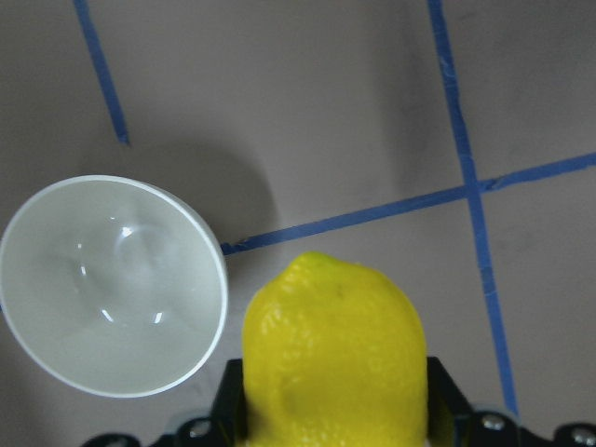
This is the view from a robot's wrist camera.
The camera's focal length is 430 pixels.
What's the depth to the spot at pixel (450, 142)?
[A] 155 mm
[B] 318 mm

B

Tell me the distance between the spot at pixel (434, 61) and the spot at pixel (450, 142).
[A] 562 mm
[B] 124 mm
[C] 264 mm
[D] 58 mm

D

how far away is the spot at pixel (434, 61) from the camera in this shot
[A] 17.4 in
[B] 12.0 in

B

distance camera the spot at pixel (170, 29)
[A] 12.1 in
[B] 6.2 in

A

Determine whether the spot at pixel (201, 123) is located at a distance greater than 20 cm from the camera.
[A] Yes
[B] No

A

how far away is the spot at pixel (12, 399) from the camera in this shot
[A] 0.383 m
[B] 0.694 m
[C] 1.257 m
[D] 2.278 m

A

